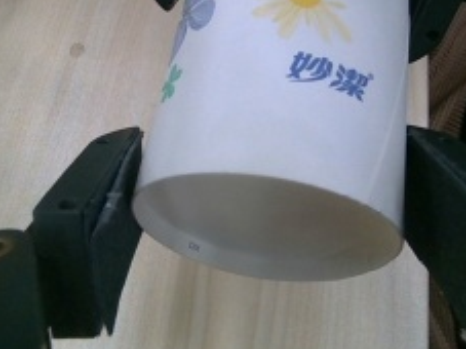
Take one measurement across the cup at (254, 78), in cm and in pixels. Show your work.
Real span ~ 4.1 cm
Opposite edges: (168, 74), (404, 85)
Span in the image = sqrt((404 - 168)**2 + (85 - 74)**2) = 236 px
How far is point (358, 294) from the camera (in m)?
0.162
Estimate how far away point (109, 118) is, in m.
0.174
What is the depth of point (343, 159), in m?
0.065
